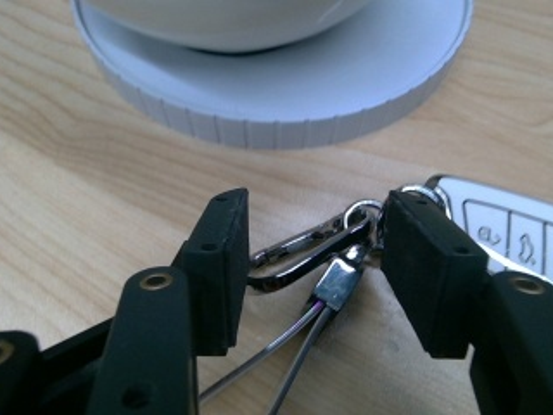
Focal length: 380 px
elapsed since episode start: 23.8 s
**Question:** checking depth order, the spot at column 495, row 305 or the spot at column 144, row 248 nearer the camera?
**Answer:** Of the spot at column 495, row 305 and the spot at column 144, row 248, the lower depth value goes to the spot at column 495, row 305.

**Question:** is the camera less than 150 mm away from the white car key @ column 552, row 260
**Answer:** Yes.

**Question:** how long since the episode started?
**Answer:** 23.8 seconds

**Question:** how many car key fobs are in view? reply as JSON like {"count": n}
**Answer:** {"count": 1}

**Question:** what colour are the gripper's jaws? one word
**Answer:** Black

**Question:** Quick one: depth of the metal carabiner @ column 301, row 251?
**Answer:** The camera sees the metal carabiner @ column 301, row 251 at a depth of 120 mm.

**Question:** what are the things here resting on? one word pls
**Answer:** Table

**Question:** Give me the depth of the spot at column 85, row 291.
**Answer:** The spot at column 85, row 291 has a depth from the camera of 115 mm.

